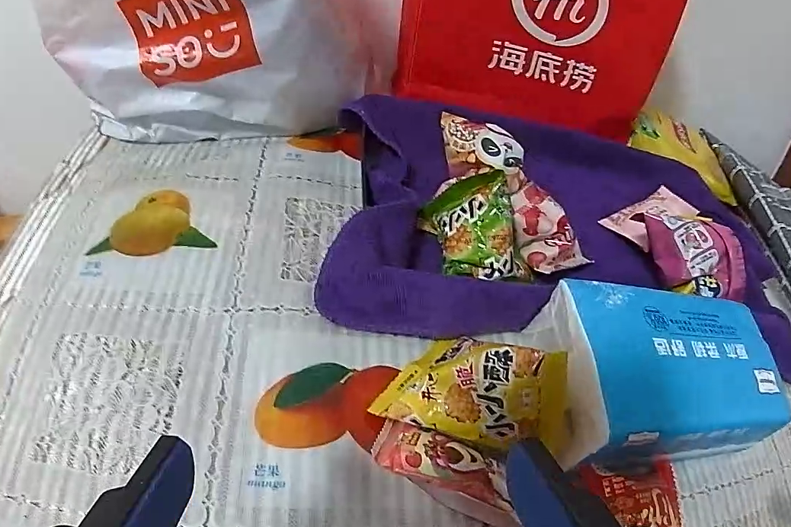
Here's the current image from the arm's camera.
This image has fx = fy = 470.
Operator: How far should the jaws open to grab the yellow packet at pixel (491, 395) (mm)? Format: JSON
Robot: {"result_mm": 45}
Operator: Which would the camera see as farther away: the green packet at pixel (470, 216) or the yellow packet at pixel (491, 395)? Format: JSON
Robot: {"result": "green packet"}
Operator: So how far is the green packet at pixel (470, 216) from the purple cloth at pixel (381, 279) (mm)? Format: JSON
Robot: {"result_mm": 65}
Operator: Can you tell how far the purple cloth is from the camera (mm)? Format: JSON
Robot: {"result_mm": 230}
